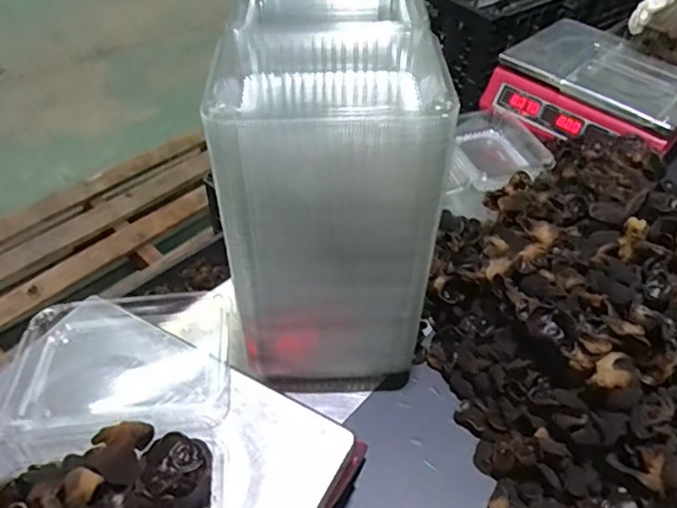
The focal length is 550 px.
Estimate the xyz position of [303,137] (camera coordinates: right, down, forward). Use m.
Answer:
(-0.023, -0.077, 0.362)

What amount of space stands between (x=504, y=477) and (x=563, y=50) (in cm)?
71.8

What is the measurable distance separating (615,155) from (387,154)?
52.7 cm

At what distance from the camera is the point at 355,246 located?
443 mm

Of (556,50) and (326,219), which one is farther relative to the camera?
(556,50)

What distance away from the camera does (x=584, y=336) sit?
476 mm

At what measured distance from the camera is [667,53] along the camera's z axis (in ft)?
2.83

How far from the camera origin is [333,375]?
588mm

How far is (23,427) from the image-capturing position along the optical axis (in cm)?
42.2

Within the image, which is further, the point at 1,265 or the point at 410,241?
the point at 1,265

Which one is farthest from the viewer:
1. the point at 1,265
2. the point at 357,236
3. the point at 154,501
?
the point at 1,265

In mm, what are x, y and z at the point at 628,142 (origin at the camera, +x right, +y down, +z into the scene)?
(413, -159, 772)

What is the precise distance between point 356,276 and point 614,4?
3.698ft

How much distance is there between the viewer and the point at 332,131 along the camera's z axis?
36.0 cm

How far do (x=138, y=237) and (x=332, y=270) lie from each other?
133.3 centimetres

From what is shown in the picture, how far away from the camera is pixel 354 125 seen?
1.176 feet

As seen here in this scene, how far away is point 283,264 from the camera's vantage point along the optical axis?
1.520 feet

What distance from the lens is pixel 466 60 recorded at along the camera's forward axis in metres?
1.16

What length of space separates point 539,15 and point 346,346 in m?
0.92

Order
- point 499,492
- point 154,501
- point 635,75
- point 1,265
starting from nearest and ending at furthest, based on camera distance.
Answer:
point 154,501
point 499,492
point 635,75
point 1,265

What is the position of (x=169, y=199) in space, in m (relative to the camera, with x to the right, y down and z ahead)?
(-0.519, -0.168, 1.711)

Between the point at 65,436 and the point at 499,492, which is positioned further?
the point at 499,492

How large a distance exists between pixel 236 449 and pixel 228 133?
24.3cm
